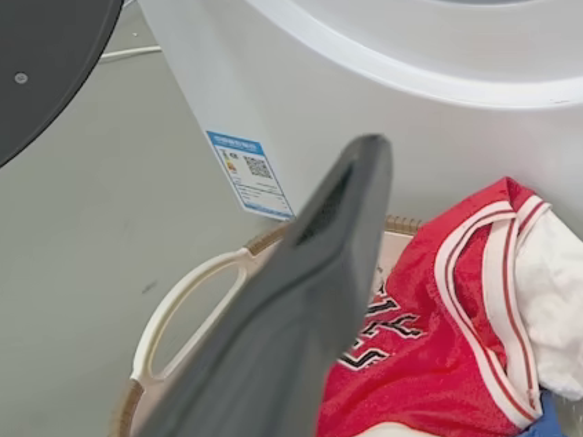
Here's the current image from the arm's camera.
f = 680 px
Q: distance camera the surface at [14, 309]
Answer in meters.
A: Around 0.872 meters.
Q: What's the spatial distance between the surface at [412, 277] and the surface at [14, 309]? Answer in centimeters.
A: Around 50.4 centimeters, point to point.
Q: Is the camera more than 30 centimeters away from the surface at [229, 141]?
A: Yes.
